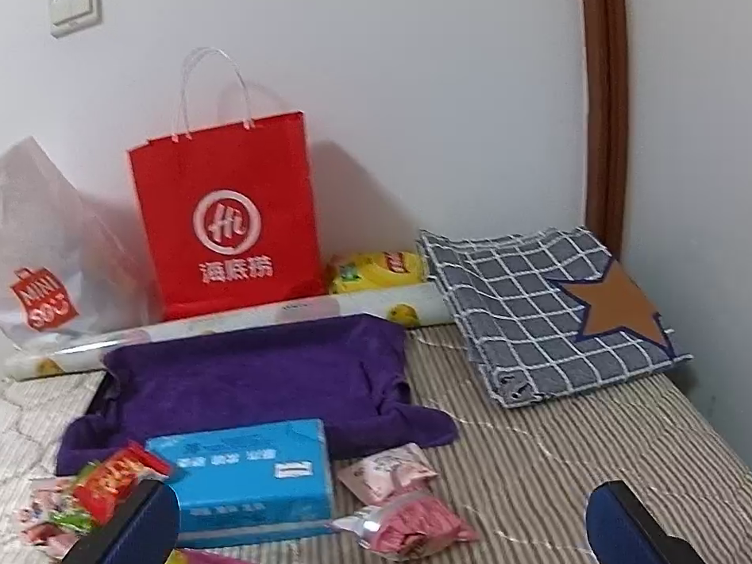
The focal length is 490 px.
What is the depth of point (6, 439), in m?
0.469
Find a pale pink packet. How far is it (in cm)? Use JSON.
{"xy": [394, 472], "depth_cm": 39.8}
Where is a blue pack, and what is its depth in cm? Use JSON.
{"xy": [257, 482], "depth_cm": 34.0}
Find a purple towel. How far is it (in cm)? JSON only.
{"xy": [341, 371], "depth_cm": 55.0}
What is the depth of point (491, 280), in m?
0.630
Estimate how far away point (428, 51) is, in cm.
62.1
